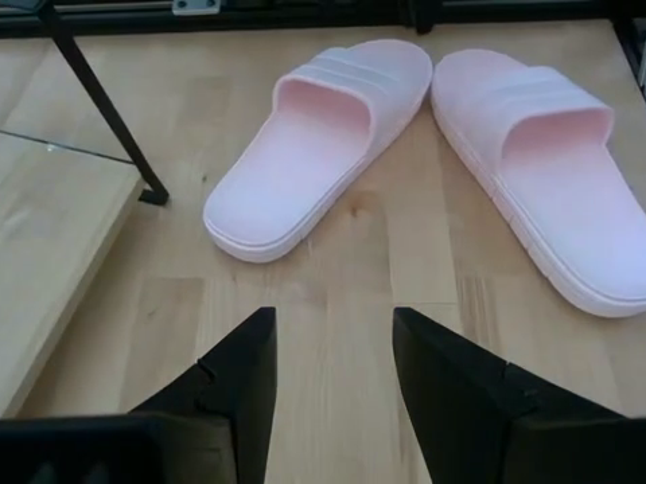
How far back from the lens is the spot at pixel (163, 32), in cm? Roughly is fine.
about 46 cm
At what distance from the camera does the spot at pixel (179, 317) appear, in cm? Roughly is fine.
about 32 cm
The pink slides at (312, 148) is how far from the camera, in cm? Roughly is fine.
about 35 cm
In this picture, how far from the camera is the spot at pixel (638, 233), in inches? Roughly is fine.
about 12 in
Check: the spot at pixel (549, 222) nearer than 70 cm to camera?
yes
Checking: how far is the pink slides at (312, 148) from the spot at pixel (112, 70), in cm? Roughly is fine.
about 25 cm
